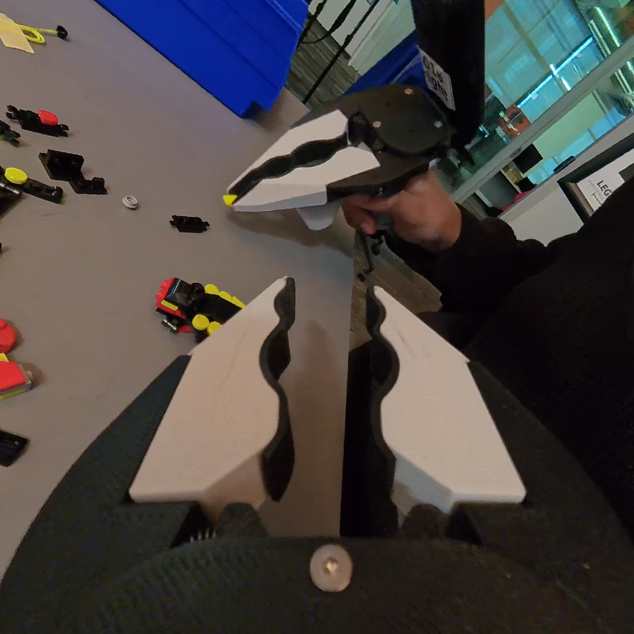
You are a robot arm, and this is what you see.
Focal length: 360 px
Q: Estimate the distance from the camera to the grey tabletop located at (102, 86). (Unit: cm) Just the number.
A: 27.5
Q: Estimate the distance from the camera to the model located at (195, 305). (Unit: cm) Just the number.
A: 18.7
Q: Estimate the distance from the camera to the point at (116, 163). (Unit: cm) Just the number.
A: 24.0
